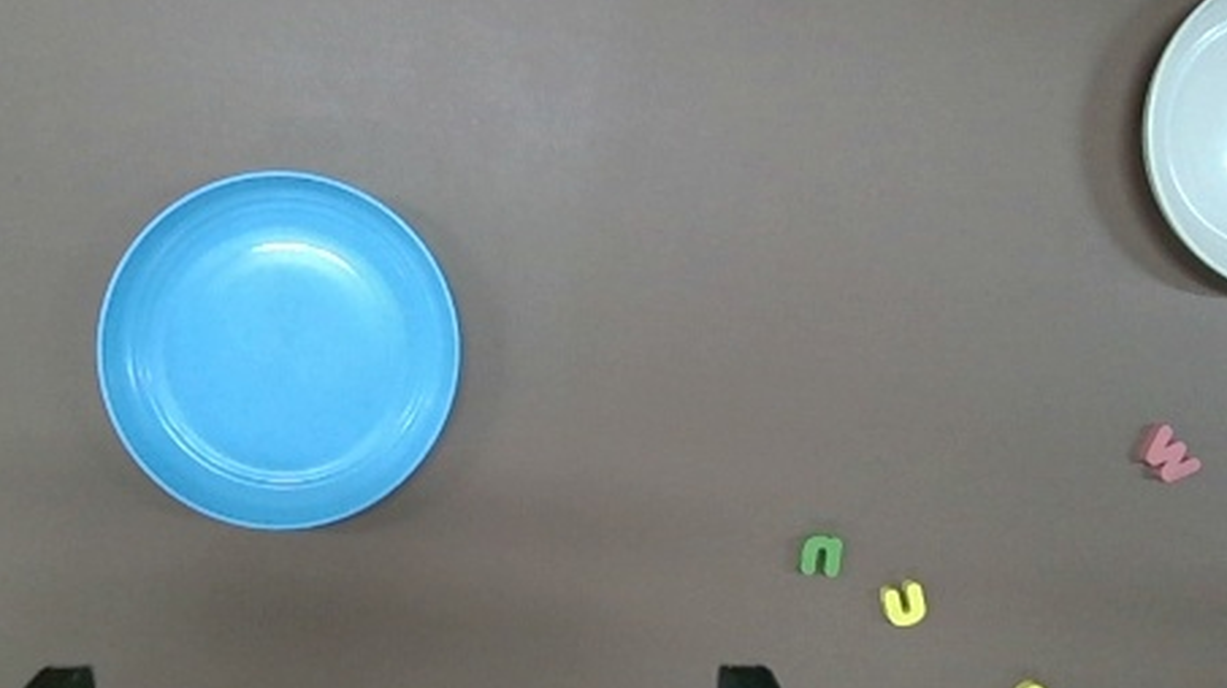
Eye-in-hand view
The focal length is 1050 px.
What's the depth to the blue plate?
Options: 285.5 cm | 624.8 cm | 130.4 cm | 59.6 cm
59.6 cm

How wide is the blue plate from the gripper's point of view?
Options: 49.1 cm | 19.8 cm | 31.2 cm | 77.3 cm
19.8 cm

